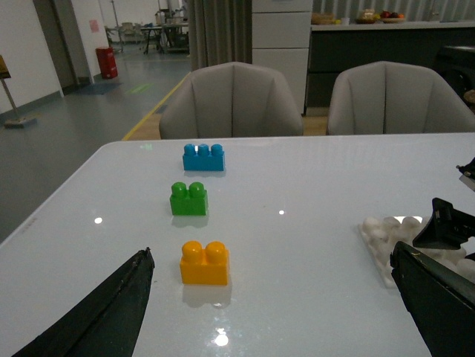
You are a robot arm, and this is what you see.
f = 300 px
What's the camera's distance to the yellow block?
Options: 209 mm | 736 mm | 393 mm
393 mm
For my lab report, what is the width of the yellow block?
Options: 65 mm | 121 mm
65 mm
